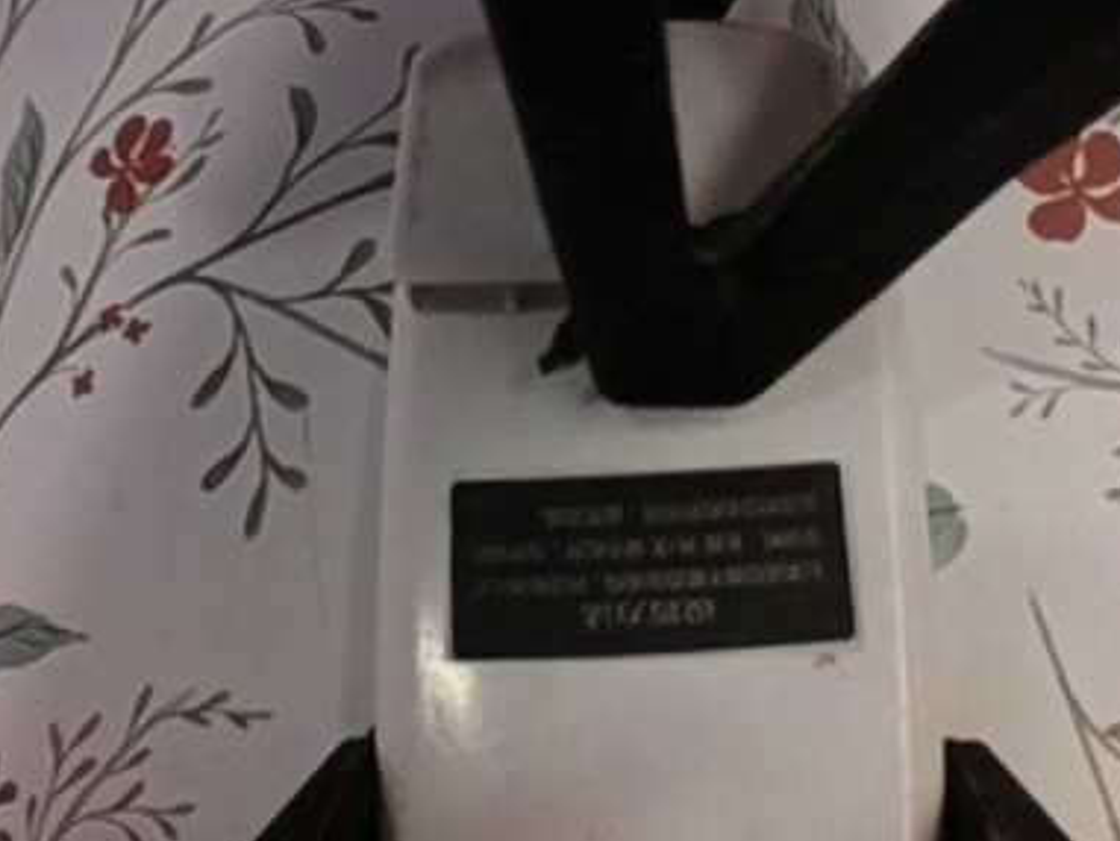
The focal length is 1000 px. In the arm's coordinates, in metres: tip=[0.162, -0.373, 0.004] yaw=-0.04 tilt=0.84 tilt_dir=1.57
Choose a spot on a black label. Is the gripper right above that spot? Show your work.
Black label: pixel (680, 563)
Where the gripper would land: (665, 793)
Error right in the image: about 0.002 m
Error up in the image: about 0.022 m
Image right, in the arm's axes = (cos(yaw), sin(yaw)) = (cos(-0.04), sin(-0.04)) = (0.999, -0.040)
Image up, in the arm's axes = (-sin(yaw), cos(yaw)) = (0.040, 0.999)
Move = error right * image right + error up * image up = 0.002 * (0.999, -0.040) + 0.022 * (0.040, 0.999) = (0.003, 0.022) m
Goal = tip + move = (0.162, -0.373) + (0.003, 0.022) = (0.165, -0.351) m
Distance to move = sqrt(0.003^2 + 0.022^2) = 0.022 m
Lined up (within 0.02 m)? 0.022 >= 0.02, so no
